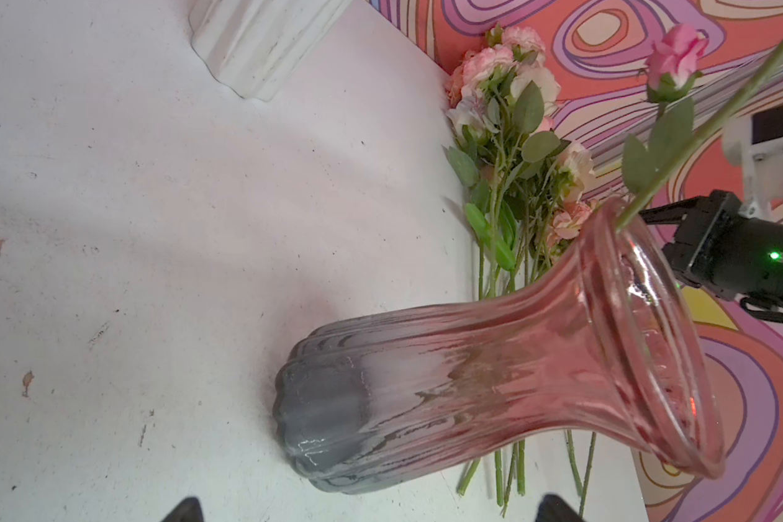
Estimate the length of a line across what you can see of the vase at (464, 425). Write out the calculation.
Physical span ≈ 20.9 cm
Edge pixels: (321, 488), (693, 325)
Span in pixels = √((693 − 321)² + (488 − 325)²) = 406 px
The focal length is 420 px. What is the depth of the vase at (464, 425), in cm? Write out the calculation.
Depth = focal length × physical span / span in pixels = 420 × 20.9 / 406 = 21.6 cm
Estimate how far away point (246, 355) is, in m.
0.271
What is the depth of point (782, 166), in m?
0.338
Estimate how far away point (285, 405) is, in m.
0.250
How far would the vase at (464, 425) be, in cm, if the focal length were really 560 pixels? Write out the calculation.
Depth = focal length × physical span / span in pixels = 560 × 20.9 / 406 = 28.8 cm
